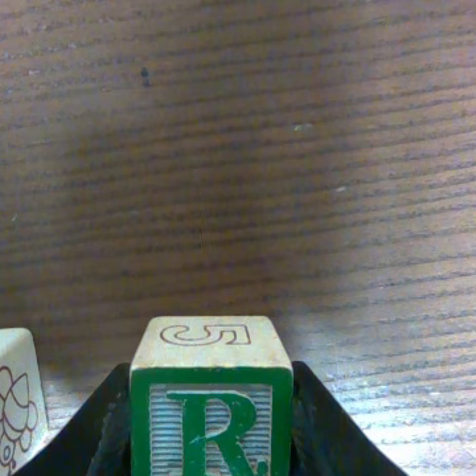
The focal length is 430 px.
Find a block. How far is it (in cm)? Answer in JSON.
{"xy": [212, 368], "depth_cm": 7.5}
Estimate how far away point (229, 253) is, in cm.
10.5
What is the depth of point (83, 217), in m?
0.104
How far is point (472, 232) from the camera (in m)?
0.104
